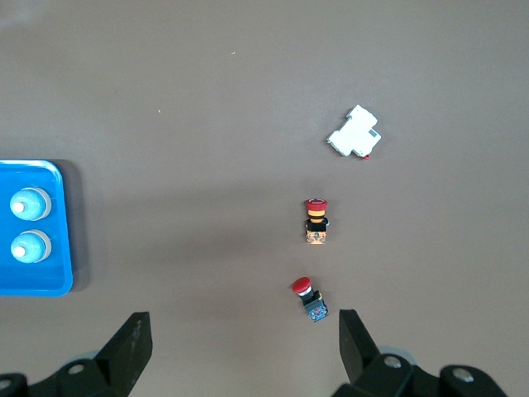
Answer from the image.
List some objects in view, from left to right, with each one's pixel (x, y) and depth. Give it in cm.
1. light blue bottle: [27, 203], 57.8 cm
2. light blue bottle: [30, 246], 59.5 cm
3. blue tray: [51, 277], 63.8 cm
4. small toy figurine: [312, 302], 59.0 cm
5. small toy figurine: [316, 224], 56.8 cm
6. white toy: [357, 136], 53.0 cm

